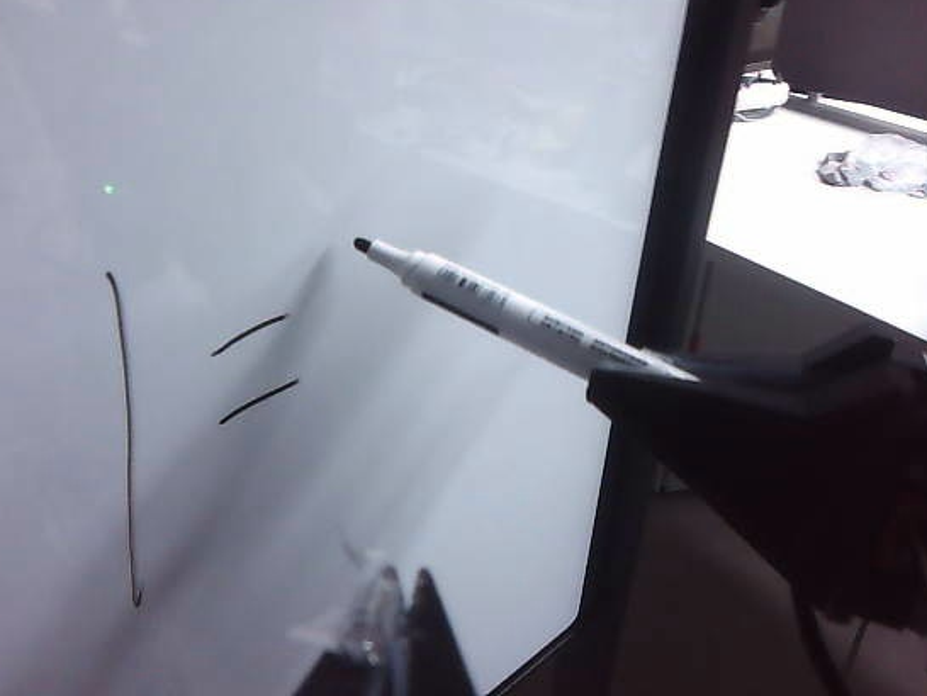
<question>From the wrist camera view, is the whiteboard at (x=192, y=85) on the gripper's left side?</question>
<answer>yes</answer>
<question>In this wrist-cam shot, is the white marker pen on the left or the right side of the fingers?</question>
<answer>right</answer>
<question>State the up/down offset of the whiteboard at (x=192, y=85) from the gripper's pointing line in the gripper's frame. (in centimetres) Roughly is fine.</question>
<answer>up 3cm</answer>
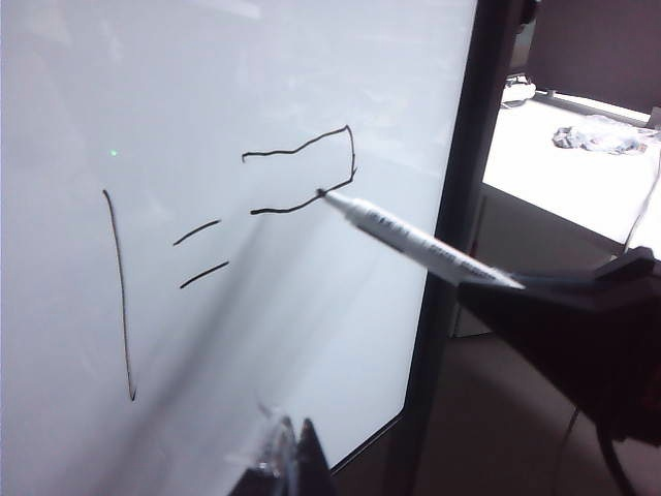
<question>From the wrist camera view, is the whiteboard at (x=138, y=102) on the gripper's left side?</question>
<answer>yes</answer>
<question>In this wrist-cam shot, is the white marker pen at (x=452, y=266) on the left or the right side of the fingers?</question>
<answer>right</answer>
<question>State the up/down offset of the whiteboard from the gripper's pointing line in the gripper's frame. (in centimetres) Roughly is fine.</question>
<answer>up 4cm</answer>
